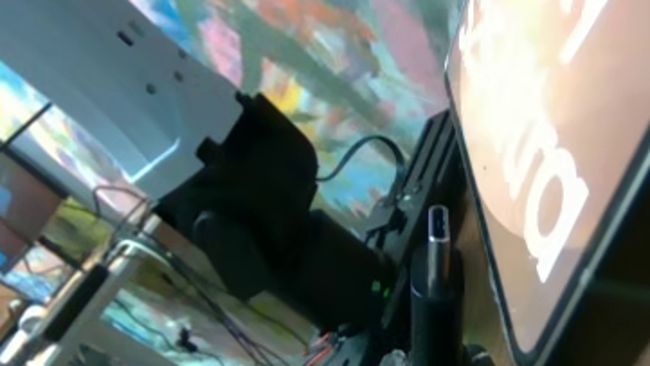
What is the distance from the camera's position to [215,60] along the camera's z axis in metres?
1.221

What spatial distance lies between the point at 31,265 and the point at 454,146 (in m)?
2.820

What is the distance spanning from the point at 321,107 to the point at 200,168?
2.897ft

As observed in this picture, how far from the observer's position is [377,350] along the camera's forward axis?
349 mm

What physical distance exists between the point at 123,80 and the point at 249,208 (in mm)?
90

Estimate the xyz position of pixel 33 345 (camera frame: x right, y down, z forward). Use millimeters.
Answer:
(-636, 361, 1405)

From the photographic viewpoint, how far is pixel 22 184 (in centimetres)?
168.5

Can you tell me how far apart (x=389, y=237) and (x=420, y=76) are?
64.5 centimetres

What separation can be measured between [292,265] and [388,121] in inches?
32.16

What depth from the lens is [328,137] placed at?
125.0cm

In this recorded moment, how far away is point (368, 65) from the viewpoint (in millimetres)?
1045

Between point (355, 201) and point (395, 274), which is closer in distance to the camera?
point (395, 274)

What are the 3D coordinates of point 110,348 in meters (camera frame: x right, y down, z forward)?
(-0.512, 0.405, 1.516)

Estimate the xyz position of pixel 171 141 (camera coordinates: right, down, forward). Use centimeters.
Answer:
(-7.6, -2.1, 31.3)

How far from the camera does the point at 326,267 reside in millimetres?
357

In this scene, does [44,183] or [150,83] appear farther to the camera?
[44,183]

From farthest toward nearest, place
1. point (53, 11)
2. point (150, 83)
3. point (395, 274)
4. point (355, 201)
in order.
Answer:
point (355, 201), point (395, 274), point (150, 83), point (53, 11)

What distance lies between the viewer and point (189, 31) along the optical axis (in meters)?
1.188

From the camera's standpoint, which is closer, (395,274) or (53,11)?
(53,11)

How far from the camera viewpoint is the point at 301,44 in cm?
107.6

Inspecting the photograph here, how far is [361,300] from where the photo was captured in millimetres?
363

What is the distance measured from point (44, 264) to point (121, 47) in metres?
2.645

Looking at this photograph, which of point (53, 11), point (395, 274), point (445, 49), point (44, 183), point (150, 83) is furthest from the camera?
point (44, 183)
